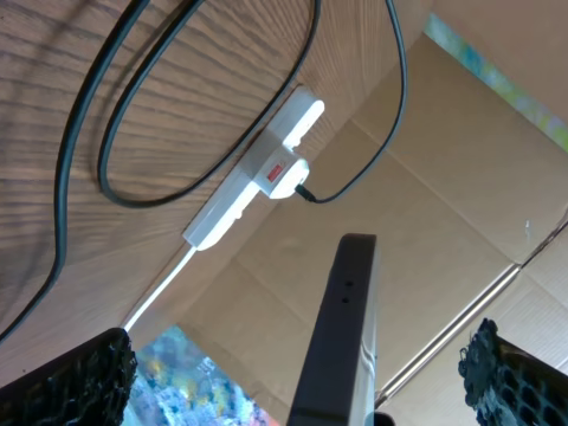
- Estimate the camera's range to the point at (x=205, y=341). [centimeters] No need to be exact.
= 87
- Looking at this photo, what's the depth of the point at (x=133, y=68)? [centimeters] No need to be exact.
= 18
- Camera distance of the point at (x=392, y=383)? [centimeters] No need to be exact.
= 78
- I'd like the distance from the camera to the point at (x=49, y=405). [centimeters] No need to be exact.
= 7
- Say the depth of the point at (x=541, y=275). [centimeters] No need to be exact.
= 69
- I need to know: is the point at (x=514, y=356) nearer the camera than the point at (x=546, y=354) is? Return a boolean.
= true
